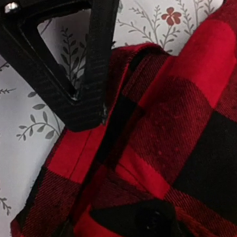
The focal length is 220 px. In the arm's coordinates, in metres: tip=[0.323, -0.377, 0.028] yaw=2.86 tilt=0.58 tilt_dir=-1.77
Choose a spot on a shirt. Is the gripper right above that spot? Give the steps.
Shirt: pixel (227, 115)
Where the gripper would land: (121, 231)
Error right in the picture ≈ 0.044 m
Error up in the picture ≈ 0.051 m
Picture right, in the arm's axes = (cos(yaw), sin(yaw)) = (cos(2.86), sin(2.86)) = (-0.961, 0.278)
Picture up, in the arm's axes = (-sin(yaw), cos(yaw)) = (-0.278, -0.961)
Move = error right × picture right + error up × picture up = 0.044 × (-0.961, 0.278) + 0.051 × (-0.278, -0.961) = (-0.056, -0.037) m
Target = tip + move = (0.323, -0.377) + (-0.056, -0.037) = (0.267, -0.414) m
Length of the move = √((-0.056)² + (-0.037)²) = 0.067 m
Lined up (within 0.02 m)? 0.067 ≥ 0.02, so no
